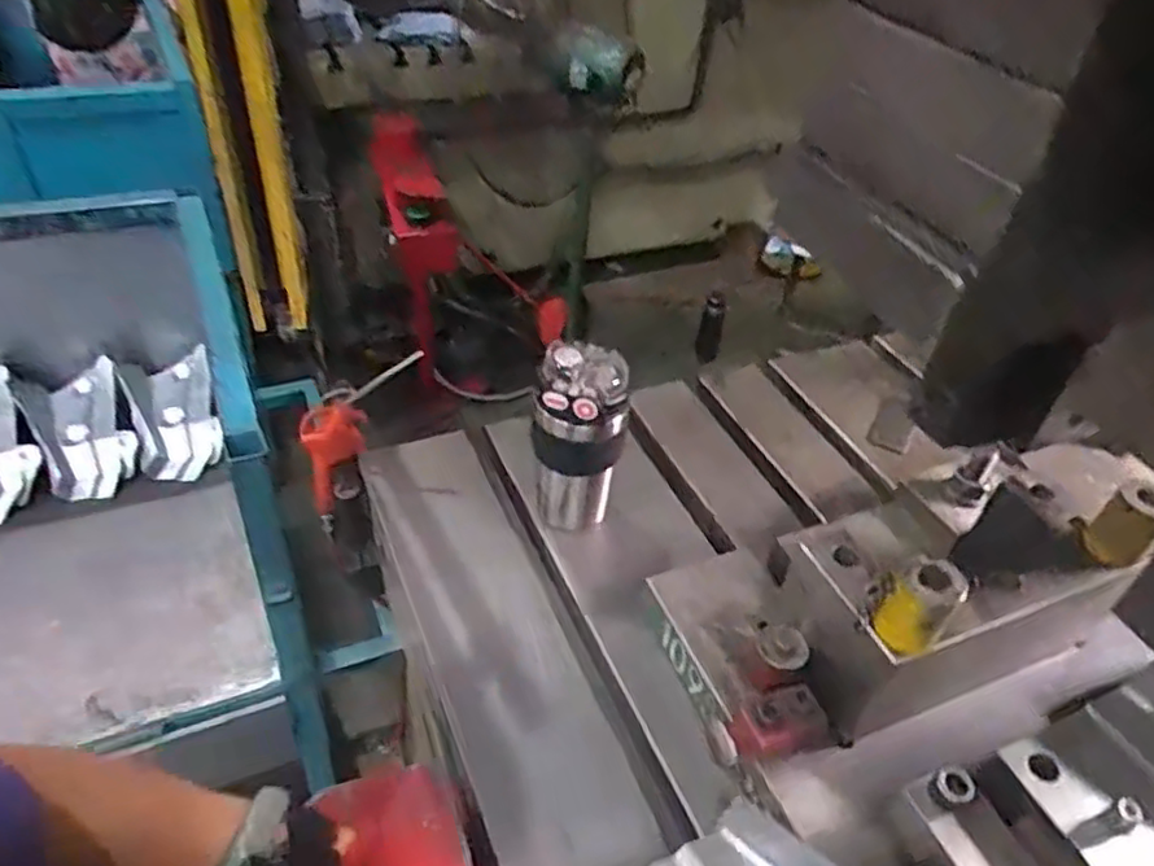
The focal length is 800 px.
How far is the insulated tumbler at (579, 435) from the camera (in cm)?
72.9
